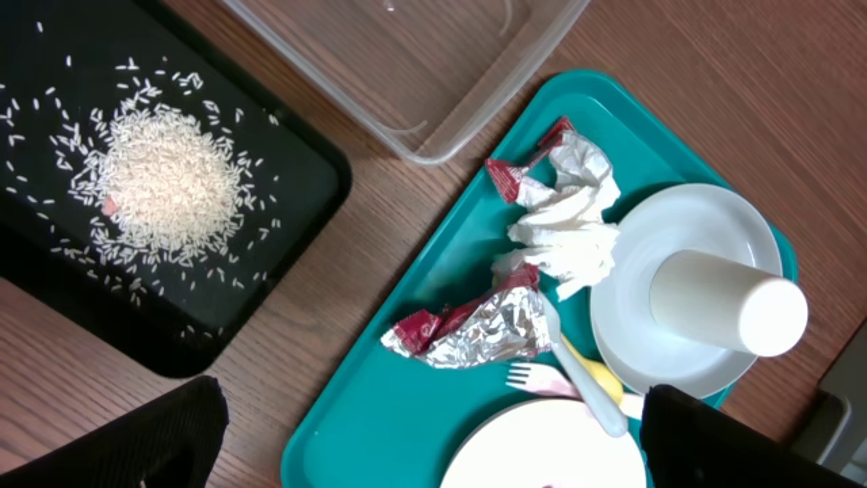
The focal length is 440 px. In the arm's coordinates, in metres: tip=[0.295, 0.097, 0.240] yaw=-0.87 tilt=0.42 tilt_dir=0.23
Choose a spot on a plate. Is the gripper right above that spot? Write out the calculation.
Plate: at (696, 217)
Spot straight below the gripper: (368, 263)
Offset right in the picture: about 0.280 m
Offset up in the picture: about 0.037 m
Picture right, in the arm's axes = (cos(yaw), sin(yaw)) = (cos(-0.87), sin(-0.87)) = (0.645, -0.764)
Picture up, in the arm's axes = (-sin(yaw), cos(yaw)) = (0.764, 0.645)
Move = offset right * picture right + offset up * picture up = 0.280 * (0.645, -0.764) + 0.037 * (0.764, 0.645) = (0.209, -0.190) m
Target = tip + move = (0.295, 0.097) + (0.209, -0.190) = (0.504, -0.093) m
Length of the move = sqrt(0.209^2 + (-0.190)^2) = 0.282 m
Lined up (within 0.02 m)? 0.282 >= 0.02, so no
